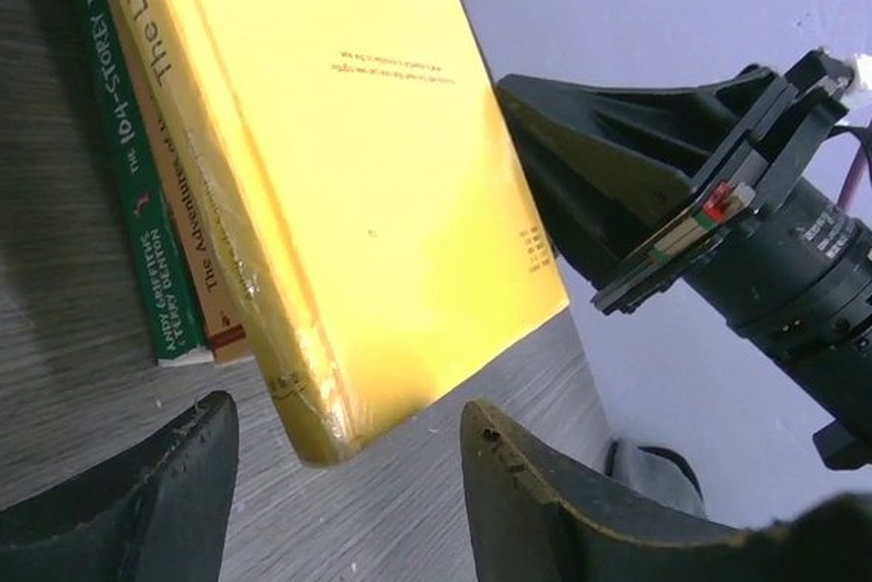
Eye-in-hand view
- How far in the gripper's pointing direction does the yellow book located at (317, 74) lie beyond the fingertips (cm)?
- around 5.7 cm
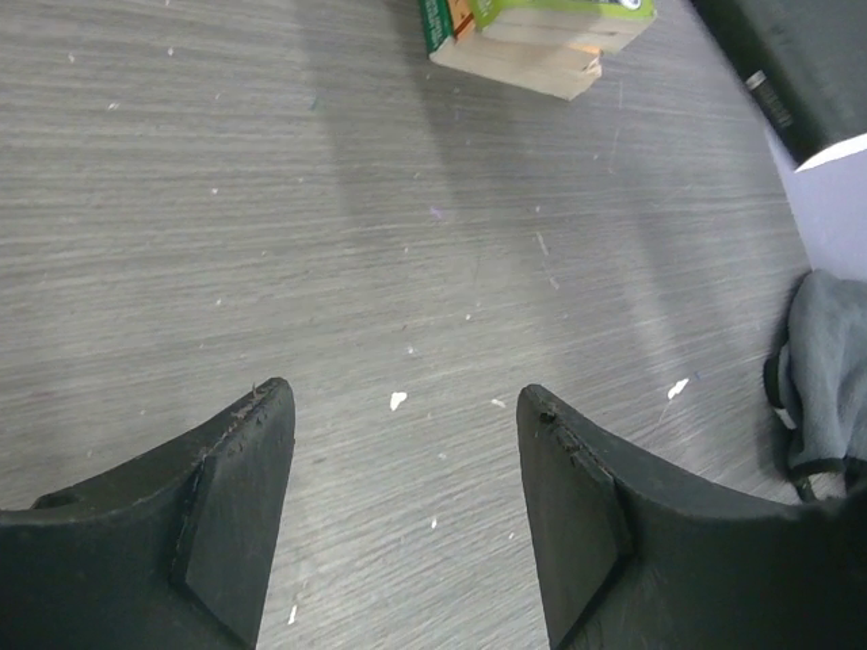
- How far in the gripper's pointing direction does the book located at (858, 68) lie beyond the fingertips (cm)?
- around 10.4 cm
